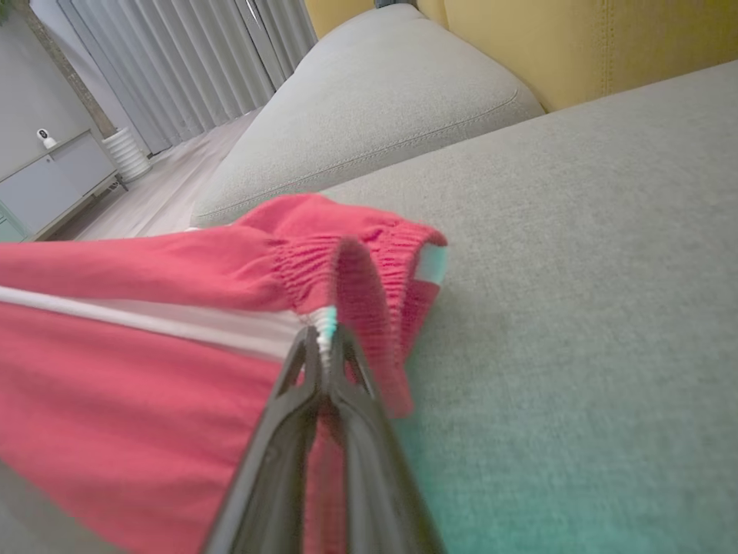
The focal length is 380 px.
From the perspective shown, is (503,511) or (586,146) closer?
(503,511)

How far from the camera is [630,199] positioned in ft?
0.645

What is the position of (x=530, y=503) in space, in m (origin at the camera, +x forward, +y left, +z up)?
(0.111, -0.047, -0.066)

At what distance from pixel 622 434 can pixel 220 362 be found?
0.409 ft

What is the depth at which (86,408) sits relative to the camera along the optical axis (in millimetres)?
116

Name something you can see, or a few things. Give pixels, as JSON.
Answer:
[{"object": "waistband", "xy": [383, 255]}]

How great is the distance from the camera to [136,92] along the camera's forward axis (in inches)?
136.58

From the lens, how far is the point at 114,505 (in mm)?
106

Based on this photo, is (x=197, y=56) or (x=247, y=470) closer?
(x=247, y=470)

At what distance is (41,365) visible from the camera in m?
0.120

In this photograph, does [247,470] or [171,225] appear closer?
[247,470]

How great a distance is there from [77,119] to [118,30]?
964mm

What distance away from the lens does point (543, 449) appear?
0.396 feet

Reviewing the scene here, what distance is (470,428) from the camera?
132 mm

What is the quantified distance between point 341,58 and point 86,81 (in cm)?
327.0

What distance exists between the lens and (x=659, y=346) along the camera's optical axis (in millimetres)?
135

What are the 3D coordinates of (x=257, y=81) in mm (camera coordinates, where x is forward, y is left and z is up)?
(3459, 1015, 1770)

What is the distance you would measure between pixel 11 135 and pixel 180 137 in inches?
62.22
